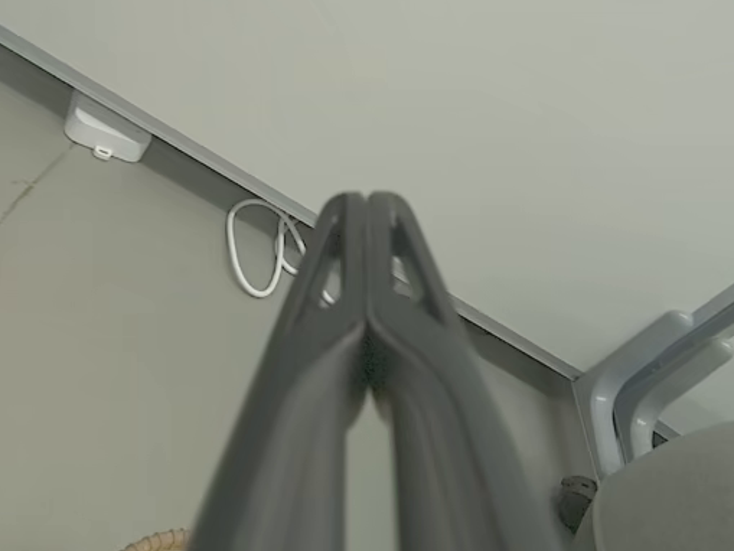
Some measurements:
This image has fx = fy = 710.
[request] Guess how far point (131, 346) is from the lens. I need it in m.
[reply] Roughly 0.69 metres from the viewpoint.
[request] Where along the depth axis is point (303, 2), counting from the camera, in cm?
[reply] Depth: 68 centimetres.
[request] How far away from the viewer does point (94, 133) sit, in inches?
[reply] Point (94, 133) sits about 32 inches away.
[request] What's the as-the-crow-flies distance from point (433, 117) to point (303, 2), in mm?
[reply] Approximately 184 millimetres.
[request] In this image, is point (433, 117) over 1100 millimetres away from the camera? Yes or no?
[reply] no
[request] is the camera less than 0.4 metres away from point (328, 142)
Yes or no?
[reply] no
